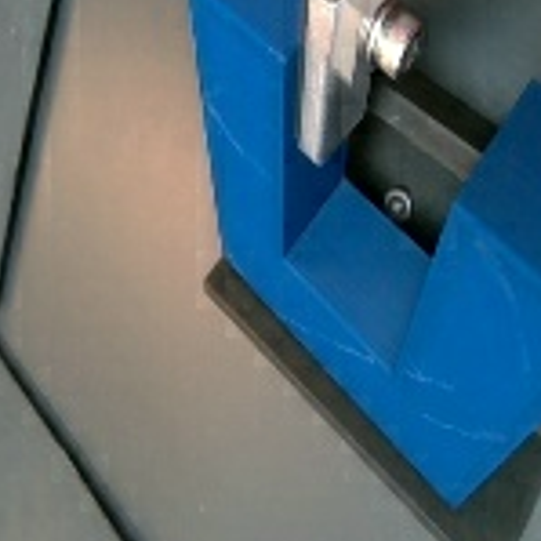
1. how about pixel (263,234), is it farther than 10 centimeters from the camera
Yes
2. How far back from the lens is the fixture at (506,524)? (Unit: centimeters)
~18.1 centimeters
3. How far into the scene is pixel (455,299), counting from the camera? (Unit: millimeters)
~120 millimeters
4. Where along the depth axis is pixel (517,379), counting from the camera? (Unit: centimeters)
~12.0 centimeters
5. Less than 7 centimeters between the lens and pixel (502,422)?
No
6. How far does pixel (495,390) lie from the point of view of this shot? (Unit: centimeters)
~12.8 centimeters
